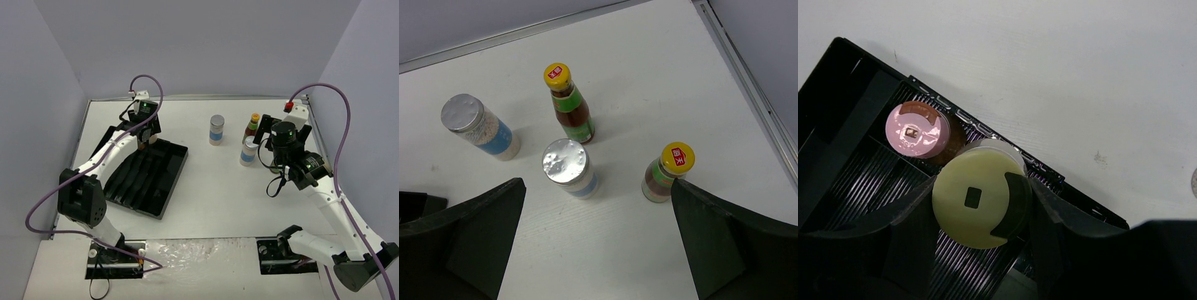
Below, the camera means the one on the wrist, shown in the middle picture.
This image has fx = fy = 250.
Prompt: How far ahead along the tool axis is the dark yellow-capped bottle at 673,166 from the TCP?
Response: 6.6 cm.

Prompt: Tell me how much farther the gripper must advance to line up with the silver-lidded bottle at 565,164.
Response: 10.0 cm.

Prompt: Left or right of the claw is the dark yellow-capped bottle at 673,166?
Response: Right.

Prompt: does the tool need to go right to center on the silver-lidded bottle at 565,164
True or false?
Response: False.

